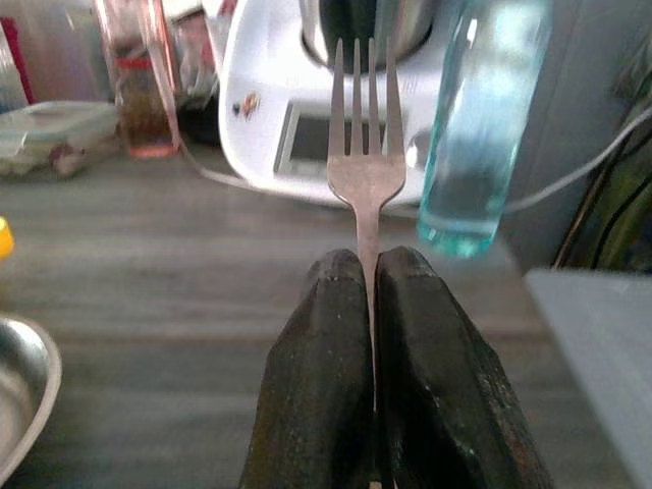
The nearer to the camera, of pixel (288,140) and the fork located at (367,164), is the fork located at (367,164).
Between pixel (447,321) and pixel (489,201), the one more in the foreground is pixel (447,321).
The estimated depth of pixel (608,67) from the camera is 0.614 m.
